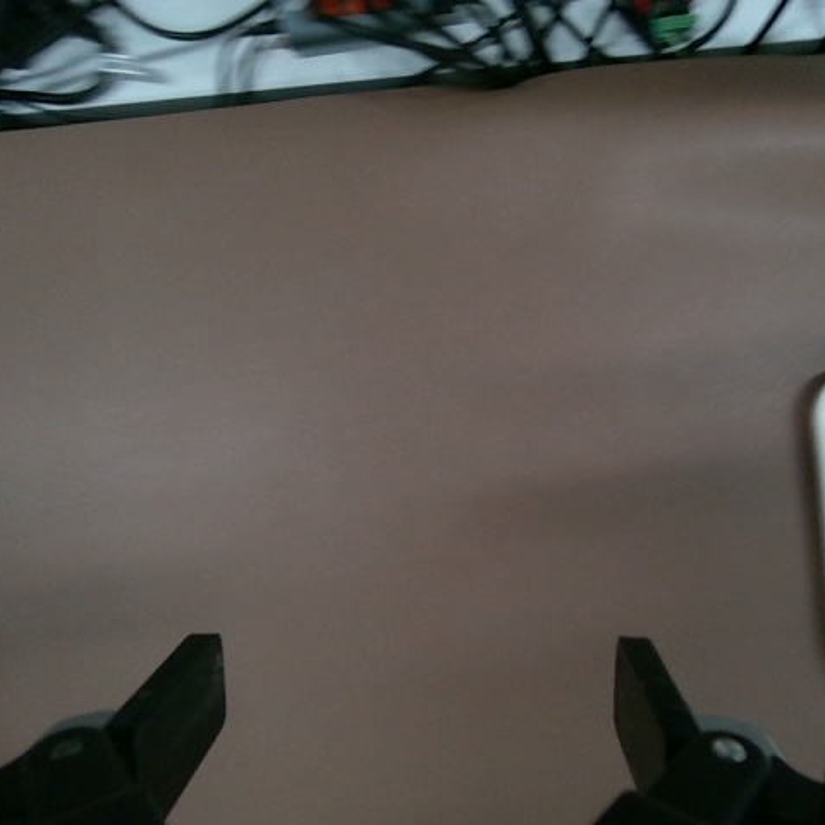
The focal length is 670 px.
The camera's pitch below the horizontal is 89 degrees.
